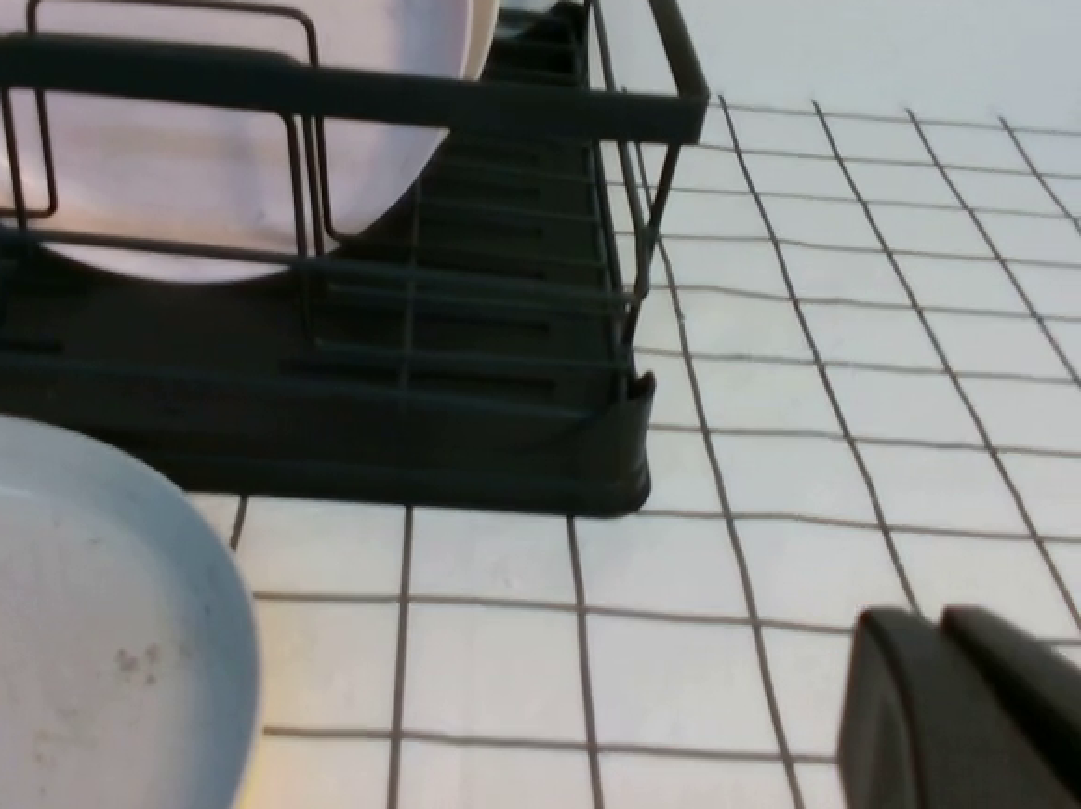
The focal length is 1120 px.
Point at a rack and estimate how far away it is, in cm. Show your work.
Position in the image: (447, 402)
Endpoints: (299, 12), (299, 493)
Apparent span = 493 - 12 = 481 px
True span ~ 16.1 cm
Depth = focal length * true span / apparent span = 1120 * 16.1 / 481 = 37.5 cm
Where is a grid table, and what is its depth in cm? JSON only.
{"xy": [786, 402], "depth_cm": 42.1}
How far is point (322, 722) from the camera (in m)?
0.299
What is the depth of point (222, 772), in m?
0.272
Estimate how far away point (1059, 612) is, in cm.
35.8
